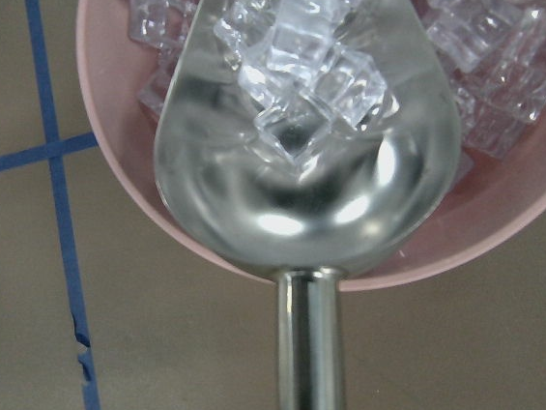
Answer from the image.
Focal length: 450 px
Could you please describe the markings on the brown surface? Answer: Blue tape lines run along it and cross each other on the left side.
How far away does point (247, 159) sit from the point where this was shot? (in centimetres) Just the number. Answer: 13.9
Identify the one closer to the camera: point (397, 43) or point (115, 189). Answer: point (397, 43)
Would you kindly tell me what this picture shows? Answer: A shiny metal scoop holds clear cube-like pieces over a pink bowl containing more of them, on a brown surface marked with blue tape.
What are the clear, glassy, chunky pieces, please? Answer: Ice cubes, or clear plastic imitations
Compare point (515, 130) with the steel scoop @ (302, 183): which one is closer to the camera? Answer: steel scoop @ (302, 183)
